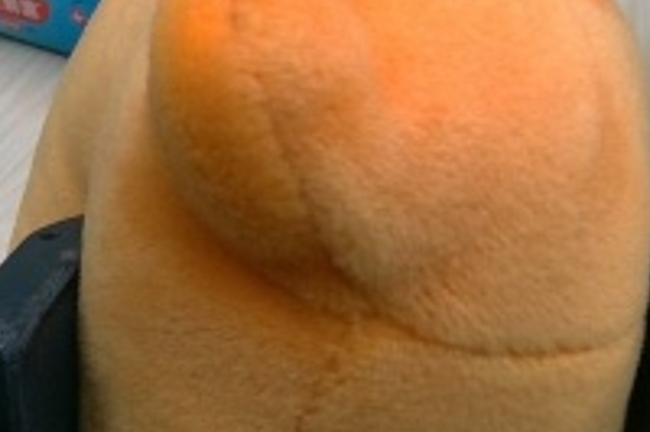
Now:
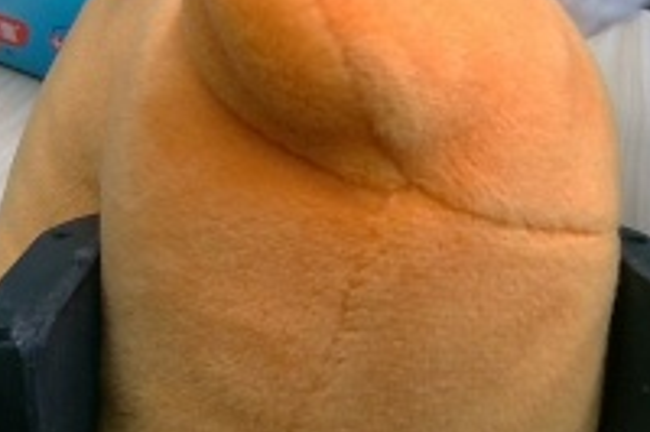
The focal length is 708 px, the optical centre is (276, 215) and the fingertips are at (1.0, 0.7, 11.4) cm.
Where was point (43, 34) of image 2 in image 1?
[64, 9]
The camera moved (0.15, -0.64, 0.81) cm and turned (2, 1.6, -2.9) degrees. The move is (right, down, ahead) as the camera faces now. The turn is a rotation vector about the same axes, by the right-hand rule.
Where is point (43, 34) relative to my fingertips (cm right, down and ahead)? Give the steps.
In image 1: (64, 9)
Lens distortion: small, but the shift is too small to rely on once the turn is undone
Estimated depth ~ 26.8 cm
Right of the camera = (x - centre x) * depth / focal length = (43 - 276) * 26.8 / 708 = -8.8 cm
Down from the camera = (y - centre y) * depth / focal length = (34 - 215) * 26.8 / 708 = -6.9 cm
From the fingertips = (right, down, depth) - fingertips = (-8.8, -6.9, 26.8) - (1.0, 0.7, 11.4) = (-9.8, -7.6, 15.4) cm
Between the fingers? no
